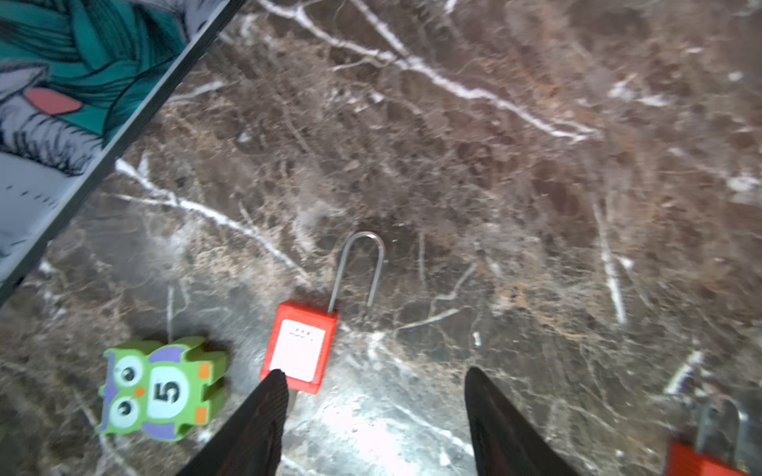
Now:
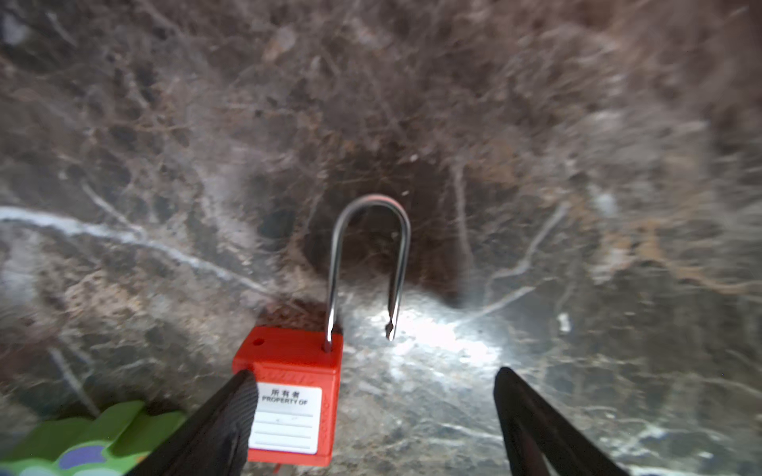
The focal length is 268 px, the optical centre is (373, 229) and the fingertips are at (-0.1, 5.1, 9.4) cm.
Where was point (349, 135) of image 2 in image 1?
[372, 208]
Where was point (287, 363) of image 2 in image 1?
[308, 311]
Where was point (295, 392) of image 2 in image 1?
[308, 332]
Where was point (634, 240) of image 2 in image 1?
[512, 293]
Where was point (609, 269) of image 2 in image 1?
[500, 308]
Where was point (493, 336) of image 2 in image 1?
[434, 339]
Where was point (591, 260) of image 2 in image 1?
[490, 300]
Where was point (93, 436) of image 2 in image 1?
[177, 343]
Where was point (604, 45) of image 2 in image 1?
[489, 195]
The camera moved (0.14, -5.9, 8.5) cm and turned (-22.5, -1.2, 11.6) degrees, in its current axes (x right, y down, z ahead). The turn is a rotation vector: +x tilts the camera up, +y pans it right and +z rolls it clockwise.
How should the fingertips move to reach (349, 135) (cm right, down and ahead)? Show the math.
In image 1: (372, 208)
Lens distortion: small, but non-square pixels can throw off triangulation
Depth by eye ≈ 9.4 cm
Right of the camera ≈ -0.8 cm
Down from the camera ≈ -3.1 cm
Offset = (right, down, depth) - fingertips = (-0.8, -3.1, 9.4) - (-0.1, 5.1, 9.4) = (-0.7, -8.2, 0.0) cm
Between the fingers? no
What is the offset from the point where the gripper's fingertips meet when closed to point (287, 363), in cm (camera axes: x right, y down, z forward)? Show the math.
In image 1: (308, 311)
Lens distortion: small
With the camera's turn undone = (308, 311) rotated by (22.5, 1.2, -11.6) degrees = (323, 214)
Shift in y = 214 - 363 = -149 px
Pixels from centre = 214 - 229 = -15 px
Depth = (focal length · move down - pixels from centre · move ahead) / shift = (268 · (-5.9) - (-15) · 8.5) / (-149) = (-1581.2 - (-127.5)) / (-149) = -1453.7 / (-149) = 9.8 cm
Right of the camera ≈ -3.1 cm
Down from the camera ≈ 4.6 cm
Offset = (right, down, depth) - fingertips = (-3.1, 4.6, 9.8) - (-0.1, 5.1, 9.4) = (-3.0, -0.5, 0.4) cm
Between the fingers? maybe
